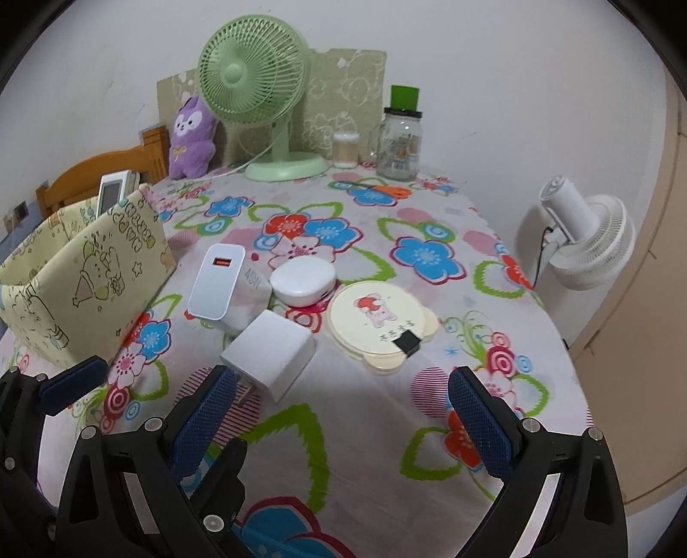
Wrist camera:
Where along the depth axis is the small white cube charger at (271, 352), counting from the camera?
14.4 cm
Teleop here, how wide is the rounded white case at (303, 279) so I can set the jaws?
5.3 cm
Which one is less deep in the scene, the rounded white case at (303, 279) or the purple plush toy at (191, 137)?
the rounded white case
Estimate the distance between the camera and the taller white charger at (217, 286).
13.7 cm
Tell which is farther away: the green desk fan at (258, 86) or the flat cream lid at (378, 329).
the green desk fan
